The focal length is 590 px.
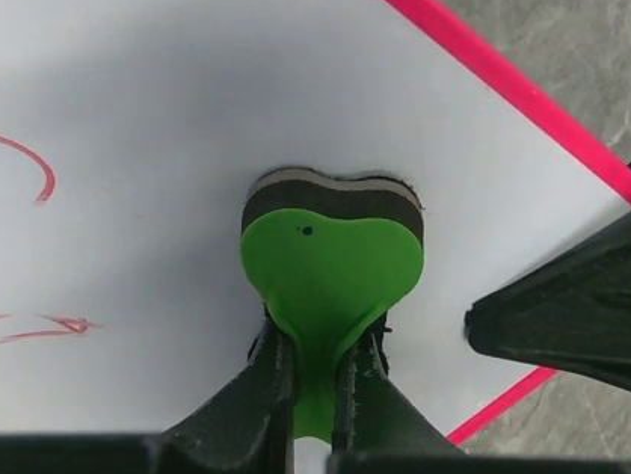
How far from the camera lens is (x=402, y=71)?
0.382 feet

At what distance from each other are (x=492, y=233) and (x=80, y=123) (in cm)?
9.1

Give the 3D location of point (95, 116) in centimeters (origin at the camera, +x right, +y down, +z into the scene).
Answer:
(-4.1, -2.3, 11.5)

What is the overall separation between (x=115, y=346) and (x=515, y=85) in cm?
11.1

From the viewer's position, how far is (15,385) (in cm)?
14.9

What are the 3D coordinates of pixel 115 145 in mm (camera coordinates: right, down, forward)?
(-39, -18, 119)

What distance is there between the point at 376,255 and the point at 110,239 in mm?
58

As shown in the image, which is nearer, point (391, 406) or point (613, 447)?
point (391, 406)

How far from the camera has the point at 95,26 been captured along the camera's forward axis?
0.106 meters

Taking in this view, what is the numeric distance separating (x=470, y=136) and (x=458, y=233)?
23 mm

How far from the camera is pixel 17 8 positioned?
0.339ft

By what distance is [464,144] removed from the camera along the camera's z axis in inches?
4.89

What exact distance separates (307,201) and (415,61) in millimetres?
35

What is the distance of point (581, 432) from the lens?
0.417 m

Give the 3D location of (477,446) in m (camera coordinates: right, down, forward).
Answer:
(0.107, 0.137, 0.375)

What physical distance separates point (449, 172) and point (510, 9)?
29.3 centimetres

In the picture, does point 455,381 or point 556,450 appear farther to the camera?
point 556,450

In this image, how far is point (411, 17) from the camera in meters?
0.111

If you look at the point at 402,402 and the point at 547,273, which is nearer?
the point at 402,402

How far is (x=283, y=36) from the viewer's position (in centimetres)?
11.1

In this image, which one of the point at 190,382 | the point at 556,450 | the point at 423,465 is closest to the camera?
the point at 423,465

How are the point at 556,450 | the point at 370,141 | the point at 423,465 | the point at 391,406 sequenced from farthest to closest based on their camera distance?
the point at 556,450 > the point at 370,141 > the point at 391,406 > the point at 423,465

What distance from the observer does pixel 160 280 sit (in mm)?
139
